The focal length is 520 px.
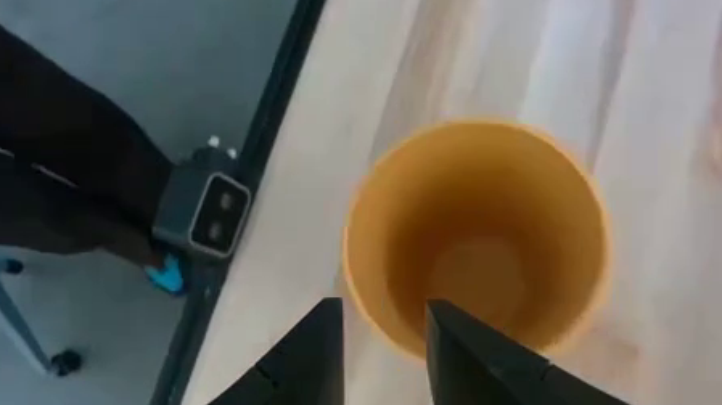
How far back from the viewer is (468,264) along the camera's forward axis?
275mm

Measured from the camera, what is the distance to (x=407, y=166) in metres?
0.195

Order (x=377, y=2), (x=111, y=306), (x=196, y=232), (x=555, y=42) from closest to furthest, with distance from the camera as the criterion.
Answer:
(x=196, y=232) < (x=555, y=42) < (x=377, y=2) < (x=111, y=306)

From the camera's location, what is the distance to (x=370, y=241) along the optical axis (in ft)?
0.652

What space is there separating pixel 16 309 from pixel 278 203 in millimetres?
1214

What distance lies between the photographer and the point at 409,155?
0.191 m

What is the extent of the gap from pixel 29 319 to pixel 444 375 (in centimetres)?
140.5

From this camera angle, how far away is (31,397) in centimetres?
116.1

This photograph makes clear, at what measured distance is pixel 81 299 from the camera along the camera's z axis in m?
1.190

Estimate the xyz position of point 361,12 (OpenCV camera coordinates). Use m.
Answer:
(0.000, -0.126, 0.355)

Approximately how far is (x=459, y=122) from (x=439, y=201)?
2.14 inches

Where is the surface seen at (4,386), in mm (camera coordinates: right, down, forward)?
(-848, 436, 1185)

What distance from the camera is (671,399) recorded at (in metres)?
0.253

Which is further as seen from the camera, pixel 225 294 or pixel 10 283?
pixel 10 283

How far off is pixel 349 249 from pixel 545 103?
18.3 cm

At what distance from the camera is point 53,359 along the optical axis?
1.146m

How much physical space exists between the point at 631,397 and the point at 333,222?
0.184 metres

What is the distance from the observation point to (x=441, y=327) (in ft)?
0.310

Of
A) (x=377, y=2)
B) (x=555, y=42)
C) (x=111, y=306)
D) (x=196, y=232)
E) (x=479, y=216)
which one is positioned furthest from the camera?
(x=111, y=306)

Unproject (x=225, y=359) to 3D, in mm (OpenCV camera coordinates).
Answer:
(-82, 96, 312)

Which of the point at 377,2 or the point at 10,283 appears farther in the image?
the point at 10,283

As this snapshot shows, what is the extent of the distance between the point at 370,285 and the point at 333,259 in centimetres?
12.3

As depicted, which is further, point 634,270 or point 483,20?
point 483,20
